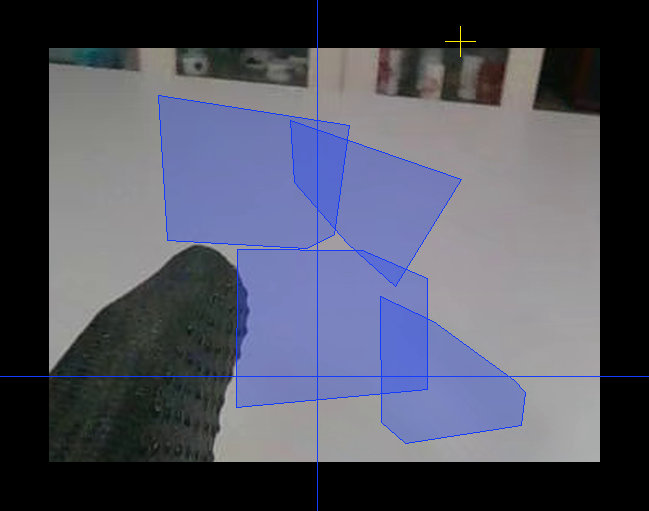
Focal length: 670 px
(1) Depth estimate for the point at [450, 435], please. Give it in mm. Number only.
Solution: 273
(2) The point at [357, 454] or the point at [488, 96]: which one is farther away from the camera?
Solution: point at [488, 96]
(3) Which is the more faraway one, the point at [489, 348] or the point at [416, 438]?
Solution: point at [489, 348]
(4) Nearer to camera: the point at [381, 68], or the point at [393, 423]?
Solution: point at [393, 423]
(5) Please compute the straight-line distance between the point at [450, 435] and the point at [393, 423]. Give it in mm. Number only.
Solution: 24
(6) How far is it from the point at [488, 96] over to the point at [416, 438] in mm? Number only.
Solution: 1127
